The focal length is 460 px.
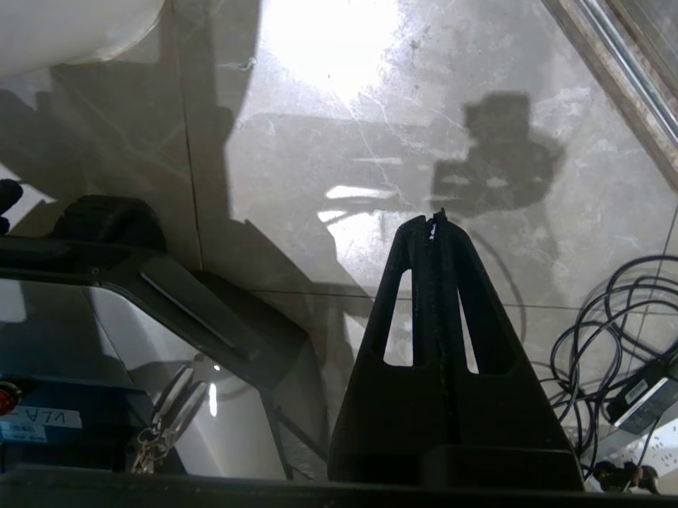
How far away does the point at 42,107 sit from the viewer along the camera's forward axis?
1.883 feet

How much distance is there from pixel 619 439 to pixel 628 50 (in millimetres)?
482

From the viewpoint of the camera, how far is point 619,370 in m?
0.557

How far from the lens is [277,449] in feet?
1.421

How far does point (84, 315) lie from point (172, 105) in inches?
10.48

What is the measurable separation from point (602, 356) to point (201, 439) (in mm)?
485

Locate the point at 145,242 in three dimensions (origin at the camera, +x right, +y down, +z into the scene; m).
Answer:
(-0.225, -0.014, 0.557)

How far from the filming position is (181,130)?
544mm

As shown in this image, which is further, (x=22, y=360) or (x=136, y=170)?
(x=136, y=170)

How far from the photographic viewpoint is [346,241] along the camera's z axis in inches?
22.06

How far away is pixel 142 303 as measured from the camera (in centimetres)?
38.0

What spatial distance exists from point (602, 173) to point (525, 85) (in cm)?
13.3

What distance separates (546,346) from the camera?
0.567 m

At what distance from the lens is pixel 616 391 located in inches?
22.24

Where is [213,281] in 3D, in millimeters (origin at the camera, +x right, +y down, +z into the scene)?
(-156, 34, 588)

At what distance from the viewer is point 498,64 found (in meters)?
0.464

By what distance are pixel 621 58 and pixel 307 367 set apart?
18.87 inches

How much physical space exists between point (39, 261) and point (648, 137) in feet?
1.950

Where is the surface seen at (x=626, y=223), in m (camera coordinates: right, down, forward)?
(0.335, -0.036, 0.495)
